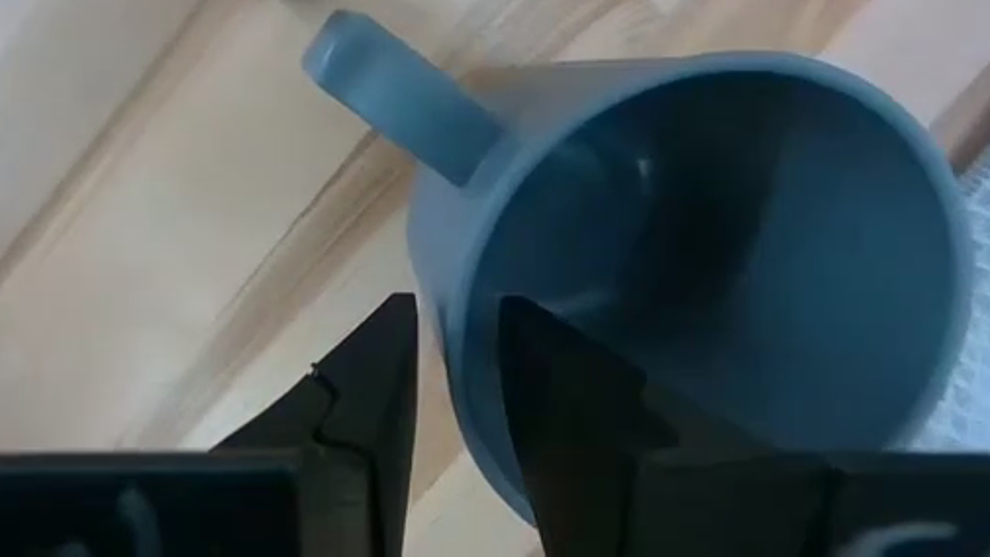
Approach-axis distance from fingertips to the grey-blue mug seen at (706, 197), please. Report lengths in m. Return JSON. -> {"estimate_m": 0.046}
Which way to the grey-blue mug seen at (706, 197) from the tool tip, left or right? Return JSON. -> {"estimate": "right"}
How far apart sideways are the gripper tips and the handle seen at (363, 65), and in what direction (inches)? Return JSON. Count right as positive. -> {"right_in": -0.6}
